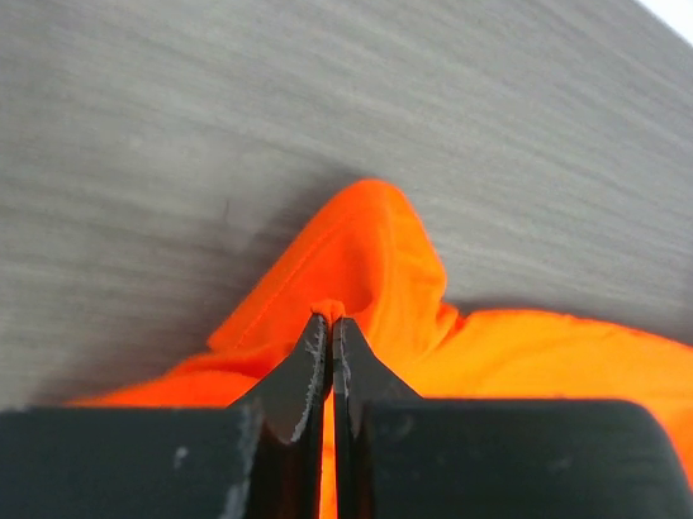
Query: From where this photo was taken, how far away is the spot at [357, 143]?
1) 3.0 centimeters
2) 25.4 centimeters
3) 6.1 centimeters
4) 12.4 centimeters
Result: 2)
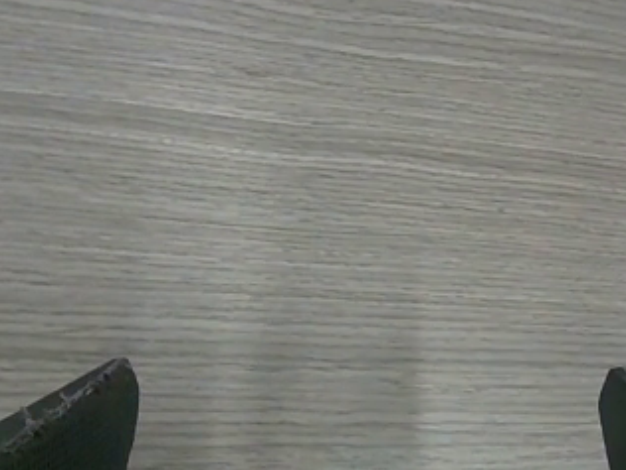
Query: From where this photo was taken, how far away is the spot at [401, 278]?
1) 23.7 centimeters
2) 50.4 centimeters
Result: 1)
